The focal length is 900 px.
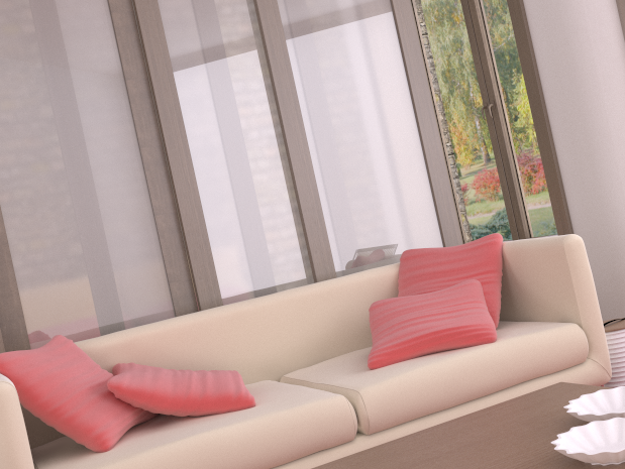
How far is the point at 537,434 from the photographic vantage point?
215 centimetres

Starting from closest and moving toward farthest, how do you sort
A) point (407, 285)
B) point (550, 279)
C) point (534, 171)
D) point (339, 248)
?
point (550, 279)
point (407, 285)
point (339, 248)
point (534, 171)

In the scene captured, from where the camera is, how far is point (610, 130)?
4786 mm

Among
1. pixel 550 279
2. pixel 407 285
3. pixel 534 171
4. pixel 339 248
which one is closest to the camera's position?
pixel 550 279

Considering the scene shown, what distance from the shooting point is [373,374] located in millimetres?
3186

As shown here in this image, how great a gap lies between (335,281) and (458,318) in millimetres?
702

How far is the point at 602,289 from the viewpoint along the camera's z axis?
201 inches

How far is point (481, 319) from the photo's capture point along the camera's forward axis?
331 centimetres

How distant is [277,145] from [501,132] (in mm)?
2597

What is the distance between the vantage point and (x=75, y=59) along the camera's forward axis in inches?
152

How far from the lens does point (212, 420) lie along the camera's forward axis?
2995 millimetres

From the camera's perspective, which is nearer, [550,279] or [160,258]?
[550,279]

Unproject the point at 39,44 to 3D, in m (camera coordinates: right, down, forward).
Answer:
(-1.14, -0.80, 3.80)

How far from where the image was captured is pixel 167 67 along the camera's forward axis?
3.94 meters

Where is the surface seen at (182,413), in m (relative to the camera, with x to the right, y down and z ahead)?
(-0.44, 0.60, 3.06)

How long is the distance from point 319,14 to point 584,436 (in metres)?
2.75

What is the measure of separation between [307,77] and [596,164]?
6.01 feet

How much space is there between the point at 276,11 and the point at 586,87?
73.9 inches

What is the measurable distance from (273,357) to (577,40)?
256cm

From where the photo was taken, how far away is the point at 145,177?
12.9 feet

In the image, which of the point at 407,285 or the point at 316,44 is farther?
the point at 316,44

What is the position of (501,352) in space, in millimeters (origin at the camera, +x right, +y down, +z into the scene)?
(679, 424, 3194)

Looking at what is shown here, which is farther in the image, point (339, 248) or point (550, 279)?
point (339, 248)
